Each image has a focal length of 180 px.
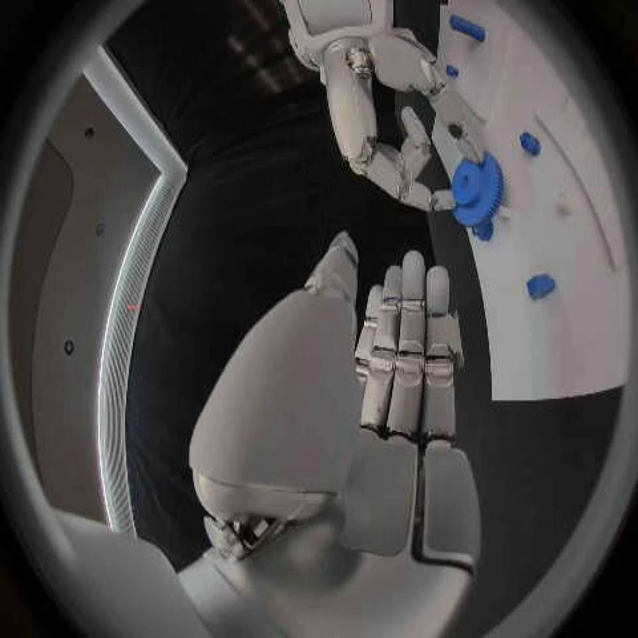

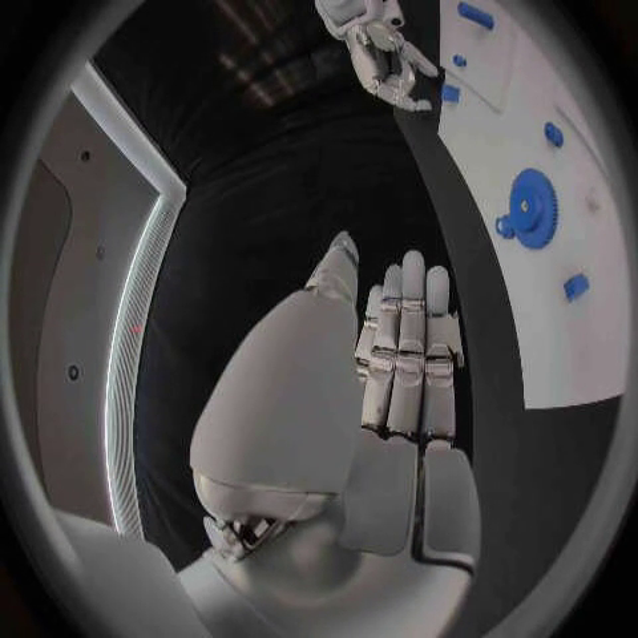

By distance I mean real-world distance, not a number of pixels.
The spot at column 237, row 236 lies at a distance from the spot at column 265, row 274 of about 30.9cm.
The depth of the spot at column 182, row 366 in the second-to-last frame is 69.5cm.
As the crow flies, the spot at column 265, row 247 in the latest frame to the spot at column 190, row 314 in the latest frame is 48.9cm.
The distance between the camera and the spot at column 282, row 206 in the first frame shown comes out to 78.5cm.
